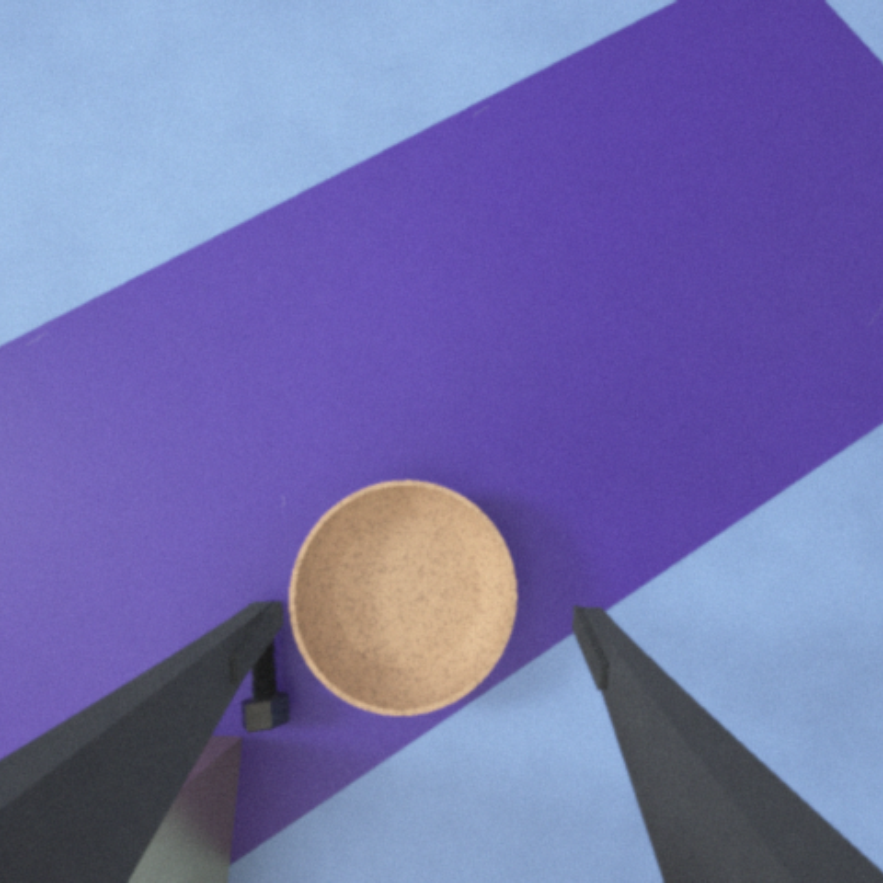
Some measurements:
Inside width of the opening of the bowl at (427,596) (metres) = 0.080 m
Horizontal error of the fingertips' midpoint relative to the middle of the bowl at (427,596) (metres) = 0.011 m
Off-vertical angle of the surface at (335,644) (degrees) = 41°
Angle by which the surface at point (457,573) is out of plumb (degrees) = 90°
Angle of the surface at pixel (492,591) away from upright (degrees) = 39°
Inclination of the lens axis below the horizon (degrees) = 78°
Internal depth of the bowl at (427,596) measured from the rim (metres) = 0.017 m
